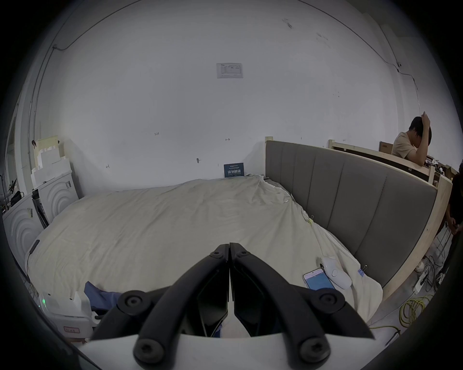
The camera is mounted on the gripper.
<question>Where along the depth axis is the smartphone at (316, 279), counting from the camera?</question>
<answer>10.7 in</answer>
